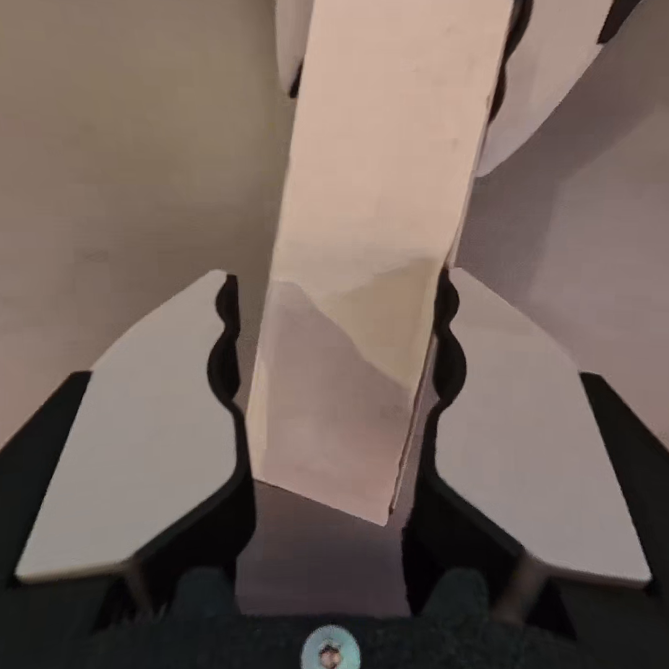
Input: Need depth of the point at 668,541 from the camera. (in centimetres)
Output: 6.4
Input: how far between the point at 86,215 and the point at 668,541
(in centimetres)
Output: 28.7
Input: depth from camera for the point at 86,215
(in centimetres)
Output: 27.1
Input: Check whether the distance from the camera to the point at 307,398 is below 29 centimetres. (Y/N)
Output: Y
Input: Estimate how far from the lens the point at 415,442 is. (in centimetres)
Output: 26.5
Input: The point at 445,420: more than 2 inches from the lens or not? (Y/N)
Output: Y
